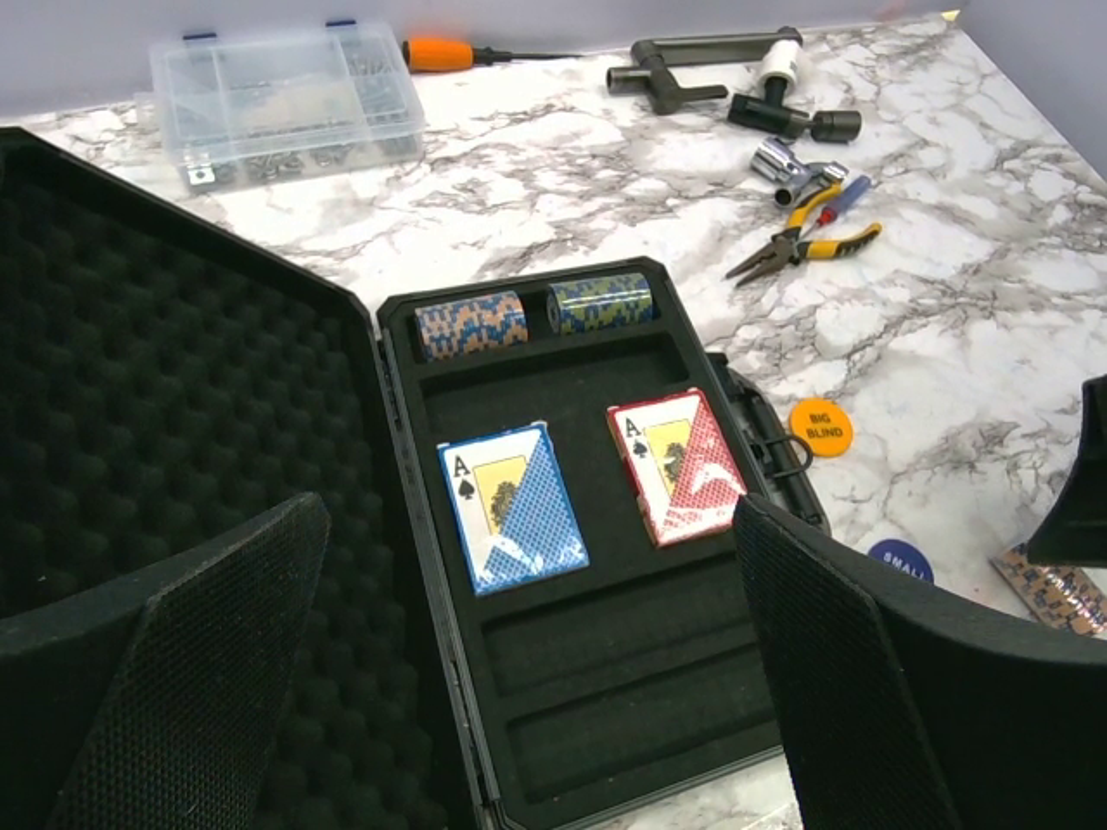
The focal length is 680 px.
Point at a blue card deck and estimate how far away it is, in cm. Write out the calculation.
Location: (516, 523)
Edge pixels: (494, 434), (532, 580)
Span in pixels = √((532 − 494)² + (580 − 434)²) = 151 px
Actual span ≈ 8.9 cm
Distance from the camera = focal length × actual span / span in pixels = 680 × 8.9 / 151 = 40.1 cm
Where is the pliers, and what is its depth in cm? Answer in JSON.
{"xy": [786, 251], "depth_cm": 57.8}
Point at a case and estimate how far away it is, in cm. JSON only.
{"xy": [559, 701], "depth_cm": 35.0}
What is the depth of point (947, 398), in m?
0.541
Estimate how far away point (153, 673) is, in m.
0.086
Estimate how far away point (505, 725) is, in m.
0.343
